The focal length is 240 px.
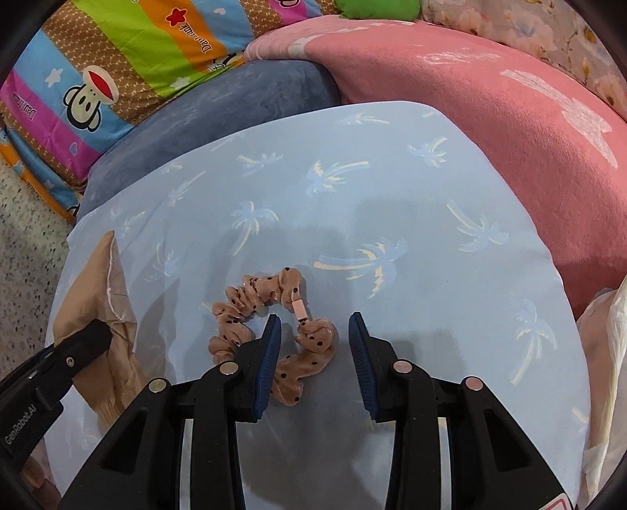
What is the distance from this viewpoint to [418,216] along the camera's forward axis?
15.4 cm

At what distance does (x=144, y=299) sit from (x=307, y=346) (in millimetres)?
155

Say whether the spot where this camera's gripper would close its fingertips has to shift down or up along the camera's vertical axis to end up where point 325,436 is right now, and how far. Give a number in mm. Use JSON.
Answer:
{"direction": "down", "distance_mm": 52}

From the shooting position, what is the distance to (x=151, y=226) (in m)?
0.217

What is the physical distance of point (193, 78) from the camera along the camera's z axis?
22.06 inches

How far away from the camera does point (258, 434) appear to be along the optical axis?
0.353 feet

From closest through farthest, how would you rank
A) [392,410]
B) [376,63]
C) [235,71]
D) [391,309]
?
[392,410] < [391,309] < [376,63] < [235,71]

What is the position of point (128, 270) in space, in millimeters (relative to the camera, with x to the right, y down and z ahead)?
(-191, 6, 195)

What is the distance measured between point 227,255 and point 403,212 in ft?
0.427

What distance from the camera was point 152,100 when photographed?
51.5 centimetres

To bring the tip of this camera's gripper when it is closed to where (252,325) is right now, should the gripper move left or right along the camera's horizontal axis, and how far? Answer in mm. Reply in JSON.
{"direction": "left", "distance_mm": 39}

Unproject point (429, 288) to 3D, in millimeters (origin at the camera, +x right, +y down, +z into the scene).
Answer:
(66, 14, 129)

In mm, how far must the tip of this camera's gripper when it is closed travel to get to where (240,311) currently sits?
46

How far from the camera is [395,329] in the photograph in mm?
123

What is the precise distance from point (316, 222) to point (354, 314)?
0.256 ft

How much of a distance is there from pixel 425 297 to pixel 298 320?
0.072 meters

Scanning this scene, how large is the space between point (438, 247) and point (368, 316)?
0.064m

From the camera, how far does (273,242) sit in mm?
168

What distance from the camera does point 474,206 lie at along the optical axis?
0.488 ft

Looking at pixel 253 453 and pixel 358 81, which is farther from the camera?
pixel 358 81

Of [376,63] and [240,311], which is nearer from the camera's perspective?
[240,311]

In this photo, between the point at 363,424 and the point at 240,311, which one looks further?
the point at 240,311

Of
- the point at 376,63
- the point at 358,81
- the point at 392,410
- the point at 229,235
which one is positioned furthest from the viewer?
the point at 358,81

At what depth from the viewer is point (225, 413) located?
0.057 metres

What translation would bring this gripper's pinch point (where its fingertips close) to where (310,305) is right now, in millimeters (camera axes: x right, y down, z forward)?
(-4, -12, 11)

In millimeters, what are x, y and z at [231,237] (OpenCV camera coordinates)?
(-64, -20, 179)

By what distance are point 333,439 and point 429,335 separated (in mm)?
75
